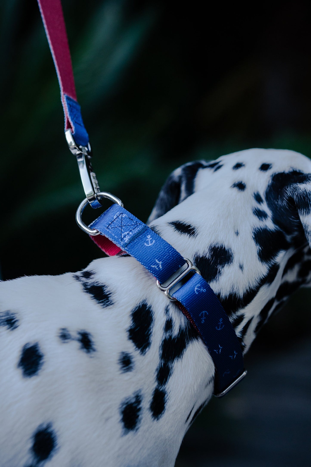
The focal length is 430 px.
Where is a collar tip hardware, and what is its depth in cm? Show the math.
Position in the image: (231, 385)
Edges: (215, 397), (246, 372)
Apparent span = sqrt((246 - 215)^2 + (397 - 372)^2) = 40 px
Actual span: about 2.7 cm
Distance = focal length * actual span / apparent span = 430 * 2.7 / 40 = 29.0 cm
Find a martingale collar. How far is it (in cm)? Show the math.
Position in the image: (179, 290)
Edges: (113, 205), (245, 374)
Apparent span = sqrt((245 - 113)^2 + (374 - 205)^2) = 214 px
Actual span: about 13.5 cm
Distance = focal length * actual span / apparent span = 430 * 13.5 / 214 = 27.1 cm
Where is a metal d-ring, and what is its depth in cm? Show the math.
Position in the image: (87, 202)
Edges: (79, 226), (111, 193)
Apparent span = sqrt((111 - 79)^2 + (226 - 193)^2) = 46 px
Actual span: about 3.3 cm
Distance = focal length * actual span / apparent span = 430 * 3.3 / 46 = 30.8 cm
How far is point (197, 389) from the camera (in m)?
0.275
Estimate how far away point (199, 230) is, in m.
0.296
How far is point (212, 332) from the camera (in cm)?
26.9
